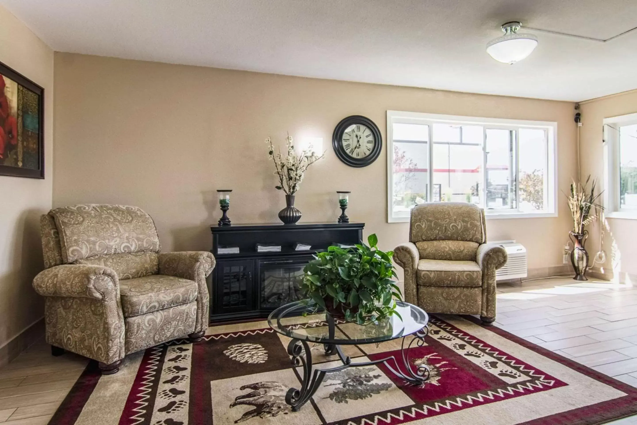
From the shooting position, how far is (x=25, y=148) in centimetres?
284

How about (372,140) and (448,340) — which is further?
(372,140)

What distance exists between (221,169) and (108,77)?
4.26 feet

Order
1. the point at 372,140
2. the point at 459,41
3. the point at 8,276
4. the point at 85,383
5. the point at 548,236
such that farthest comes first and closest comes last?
the point at 548,236
the point at 372,140
the point at 459,41
the point at 8,276
the point at 85,383

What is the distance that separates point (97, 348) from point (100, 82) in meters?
2.43

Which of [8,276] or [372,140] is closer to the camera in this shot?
[8,276]

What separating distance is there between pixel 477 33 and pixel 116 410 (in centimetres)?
351

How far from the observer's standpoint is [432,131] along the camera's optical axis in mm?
4633

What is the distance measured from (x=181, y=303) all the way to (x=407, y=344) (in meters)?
1.69

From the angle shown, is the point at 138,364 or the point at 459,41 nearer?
the point at 138,364

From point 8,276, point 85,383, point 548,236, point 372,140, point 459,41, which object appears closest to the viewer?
point 85,383

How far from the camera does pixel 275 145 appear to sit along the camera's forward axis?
3.97 m

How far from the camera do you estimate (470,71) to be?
12.8ft

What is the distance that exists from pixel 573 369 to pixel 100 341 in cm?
295

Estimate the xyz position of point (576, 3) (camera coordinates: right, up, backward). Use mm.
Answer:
(1734, 1403, -2529)

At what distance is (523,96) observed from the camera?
16.3ft

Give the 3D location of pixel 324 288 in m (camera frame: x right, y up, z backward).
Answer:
(0.03, -0.41, -2.02)

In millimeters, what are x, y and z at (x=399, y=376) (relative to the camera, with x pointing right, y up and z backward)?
(470, -949, -2184)

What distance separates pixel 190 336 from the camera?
291 cm

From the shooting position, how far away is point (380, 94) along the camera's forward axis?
14.3 feet

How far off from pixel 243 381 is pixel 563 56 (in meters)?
3.88

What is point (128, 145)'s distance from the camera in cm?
355

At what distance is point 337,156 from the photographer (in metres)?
4.19
